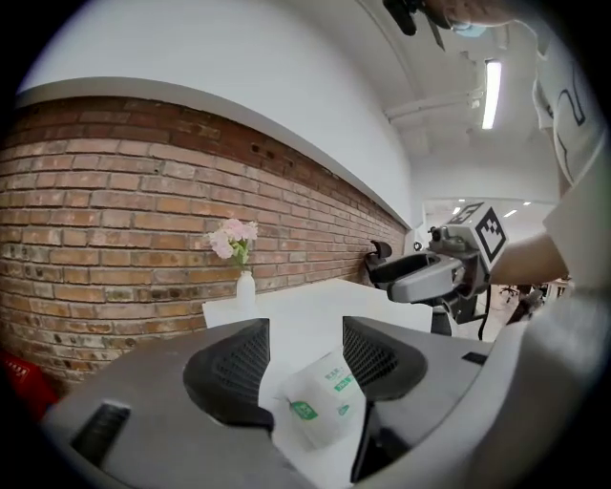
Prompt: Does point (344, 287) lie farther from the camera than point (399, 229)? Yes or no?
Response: no

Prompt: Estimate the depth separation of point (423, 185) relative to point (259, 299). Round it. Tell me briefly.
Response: Relative to point (259, 299), point (423, 185) is further back by 200 cm.

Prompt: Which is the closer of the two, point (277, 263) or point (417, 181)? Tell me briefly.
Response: Between point (277, 263) and point (417, 181), the lens is nearest to point (277, 263).

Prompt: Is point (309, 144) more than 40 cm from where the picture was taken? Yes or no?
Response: yes

